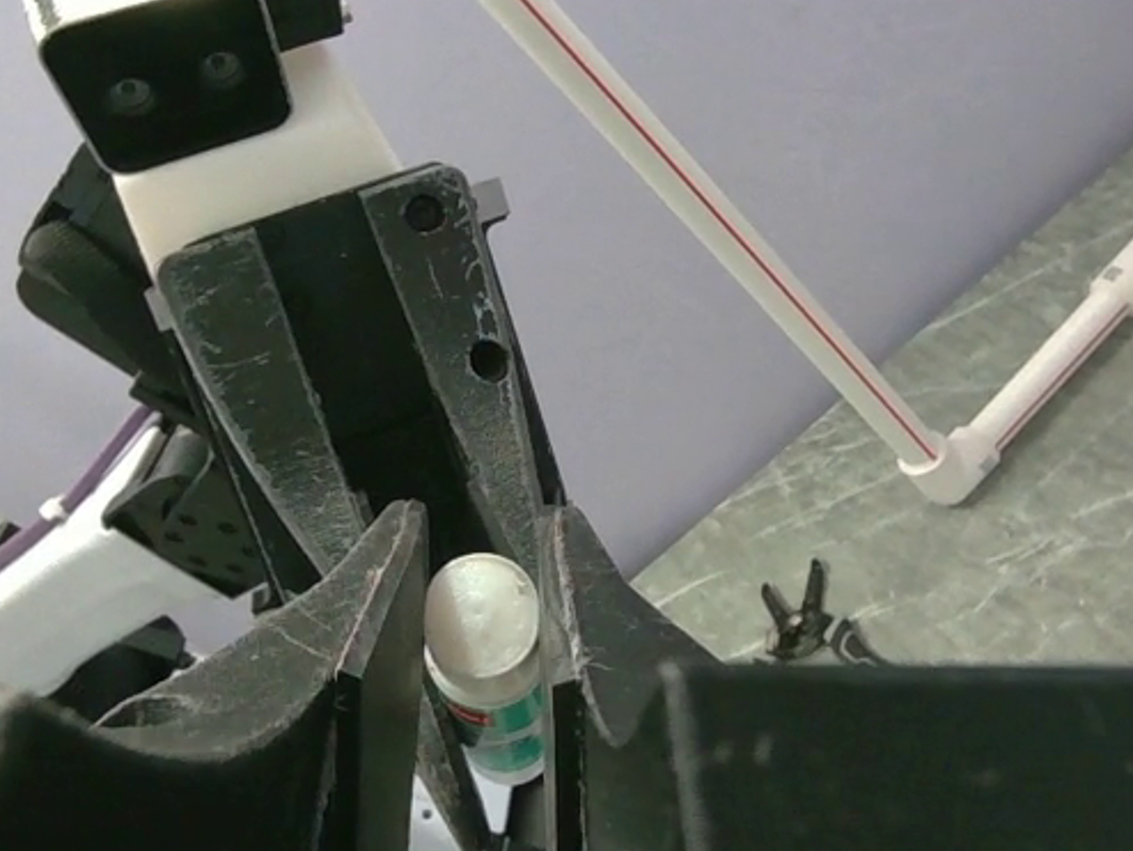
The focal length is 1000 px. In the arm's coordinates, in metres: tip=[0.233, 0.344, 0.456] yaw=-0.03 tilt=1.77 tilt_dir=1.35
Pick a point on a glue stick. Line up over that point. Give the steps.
Glue stick: at (480, 602)
Spot straight below the gripper: below the picture
Offset right in the picture ≈ -0.016 m
Offset up in the picture ≈ 0.007 m
Picture right, in the arm's axes = (cos(yaw), sin(yaw)) = (cos(-0.03), sin(-0.03)) = (1.000, -0.030)
Picture up, in the arm's axes = (-sin(yaw), cos(yaw)) = (0.030, 1.000)
Move = offset right · picture right + offset up · picture up = -0.016 · (1.000, -0.030) + 0.007 · (0.030, 1.000) = (-0.016, 0.007) m
Target = tip + move = (0.233, 0.344) + (-0.016, 0.007) = (0.217, 0.351) m
Length of the move = √((-0.016)² + 0.007²) = 0.017 m
Already lined up (within 0.02 m)? 0.017 < 0.02, so yes
